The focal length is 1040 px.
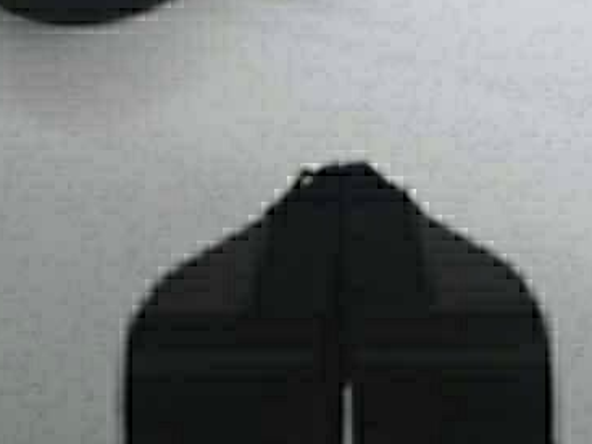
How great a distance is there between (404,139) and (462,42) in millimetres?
100

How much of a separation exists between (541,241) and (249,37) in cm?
26.1

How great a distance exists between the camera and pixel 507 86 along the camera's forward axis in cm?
71.1

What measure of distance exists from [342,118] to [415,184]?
74mm

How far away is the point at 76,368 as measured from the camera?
0.608 meters

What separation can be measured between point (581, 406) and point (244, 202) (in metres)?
0.241

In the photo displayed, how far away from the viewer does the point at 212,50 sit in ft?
2.443

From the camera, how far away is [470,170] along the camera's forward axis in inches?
26.45

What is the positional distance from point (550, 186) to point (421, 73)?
12.7 centimetres

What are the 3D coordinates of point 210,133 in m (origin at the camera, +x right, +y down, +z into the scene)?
(-0.057, -0.060, 0.701)

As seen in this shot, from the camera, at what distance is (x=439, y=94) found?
0.710 metres

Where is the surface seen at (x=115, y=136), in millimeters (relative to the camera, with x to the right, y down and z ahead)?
(-120, -57, 703)

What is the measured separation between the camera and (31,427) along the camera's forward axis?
0.590m

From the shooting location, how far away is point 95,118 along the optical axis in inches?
28.07

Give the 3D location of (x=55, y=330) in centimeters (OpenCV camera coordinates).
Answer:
(-13.9, 6.2, 62.3)

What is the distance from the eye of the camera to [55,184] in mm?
683

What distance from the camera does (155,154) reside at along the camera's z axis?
69.3cm

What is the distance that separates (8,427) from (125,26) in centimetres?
30.7
